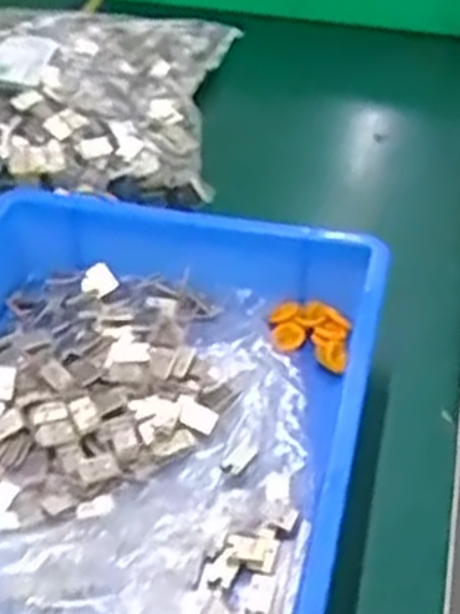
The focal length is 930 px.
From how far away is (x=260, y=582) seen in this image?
0.444 meters

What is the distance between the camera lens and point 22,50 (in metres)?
0.697

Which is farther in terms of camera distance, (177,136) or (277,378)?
(177,136)

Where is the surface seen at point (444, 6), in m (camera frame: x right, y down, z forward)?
(0.199, -0.279, 0.846)

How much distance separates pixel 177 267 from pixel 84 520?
0.603 feet

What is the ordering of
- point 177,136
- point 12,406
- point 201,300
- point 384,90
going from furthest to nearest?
point 384,90, point 177,136, point 201,300, point 12,406

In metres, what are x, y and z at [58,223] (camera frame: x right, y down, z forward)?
(-0.108, -0.053, 0.588)

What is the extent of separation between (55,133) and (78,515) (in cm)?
29.4

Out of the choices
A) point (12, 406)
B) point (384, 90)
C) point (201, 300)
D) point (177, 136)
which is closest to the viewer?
point (12, 406)

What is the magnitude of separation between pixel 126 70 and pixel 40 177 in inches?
5.71

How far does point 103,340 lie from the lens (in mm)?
536

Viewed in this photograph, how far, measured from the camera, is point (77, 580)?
1.433 ft

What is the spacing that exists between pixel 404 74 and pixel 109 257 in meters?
0.366

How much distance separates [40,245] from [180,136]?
14.5 cm

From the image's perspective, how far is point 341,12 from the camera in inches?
34.68

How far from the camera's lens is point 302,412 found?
1.708 feet

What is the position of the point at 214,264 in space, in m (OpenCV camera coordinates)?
(-0.010, -0.027, 0.585)

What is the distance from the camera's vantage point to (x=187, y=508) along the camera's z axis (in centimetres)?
46.7

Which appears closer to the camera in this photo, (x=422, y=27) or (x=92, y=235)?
(x=92, y=235)

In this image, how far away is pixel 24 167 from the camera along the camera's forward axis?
65.0 centimetres

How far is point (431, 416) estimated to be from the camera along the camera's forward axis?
0.527 m

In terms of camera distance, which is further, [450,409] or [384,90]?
[384,90]

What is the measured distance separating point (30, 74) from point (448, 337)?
0.355m
